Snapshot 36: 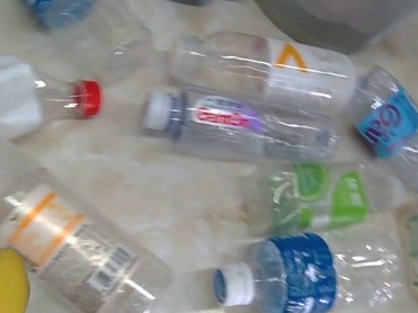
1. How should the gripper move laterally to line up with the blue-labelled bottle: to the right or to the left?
right
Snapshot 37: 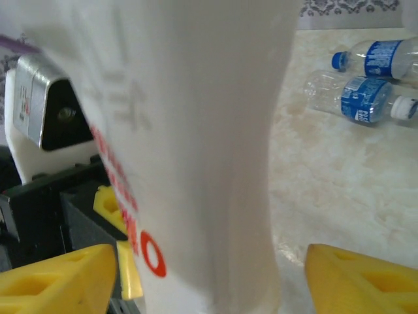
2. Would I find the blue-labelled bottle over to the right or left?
right
